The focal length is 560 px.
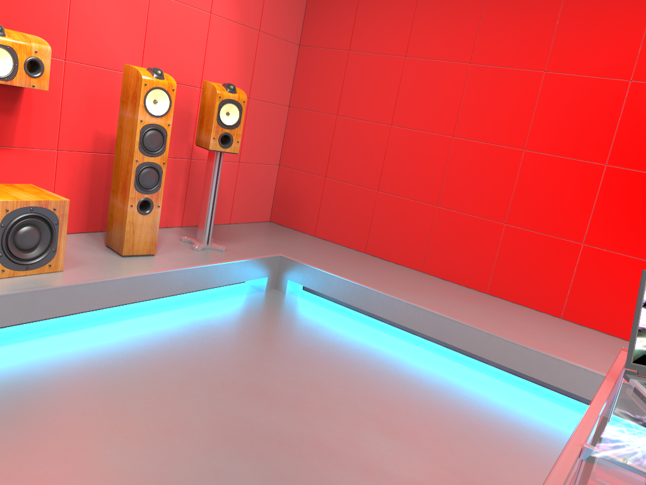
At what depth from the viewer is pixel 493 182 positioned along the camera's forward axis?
3.79 m

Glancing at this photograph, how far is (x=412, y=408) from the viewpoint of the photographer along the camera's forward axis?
2.57 metres

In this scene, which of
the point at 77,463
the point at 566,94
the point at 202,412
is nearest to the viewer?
the point at 77,463

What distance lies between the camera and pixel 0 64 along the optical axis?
8.65 ft

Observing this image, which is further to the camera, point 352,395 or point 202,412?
point 352,395

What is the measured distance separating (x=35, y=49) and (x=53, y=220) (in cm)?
85

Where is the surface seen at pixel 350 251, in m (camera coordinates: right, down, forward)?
(0.22, 0.07, 4.39)

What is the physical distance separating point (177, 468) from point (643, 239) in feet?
9.48

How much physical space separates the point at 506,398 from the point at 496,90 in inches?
79.5

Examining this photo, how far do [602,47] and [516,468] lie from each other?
2.52 metres

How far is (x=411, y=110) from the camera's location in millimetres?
4092

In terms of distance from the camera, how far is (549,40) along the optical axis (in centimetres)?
352

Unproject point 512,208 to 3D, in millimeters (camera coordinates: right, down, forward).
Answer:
(1263, -225, 3726)

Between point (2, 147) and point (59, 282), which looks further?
point (2, 147)

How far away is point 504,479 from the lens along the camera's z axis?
215 cm

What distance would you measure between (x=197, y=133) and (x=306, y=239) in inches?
51.9

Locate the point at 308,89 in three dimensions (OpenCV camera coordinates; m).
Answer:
(-0.12, -1.26, 4.60)

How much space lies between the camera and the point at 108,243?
10.7 ft

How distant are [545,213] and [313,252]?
1.61 m

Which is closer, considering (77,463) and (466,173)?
(77,463)

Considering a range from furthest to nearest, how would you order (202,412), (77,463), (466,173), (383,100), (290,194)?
(290,194), (383,100), (466,173), (202,412), (77,463)

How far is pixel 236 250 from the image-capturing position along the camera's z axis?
148 inches

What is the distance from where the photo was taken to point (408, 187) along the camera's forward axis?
4.15 meters
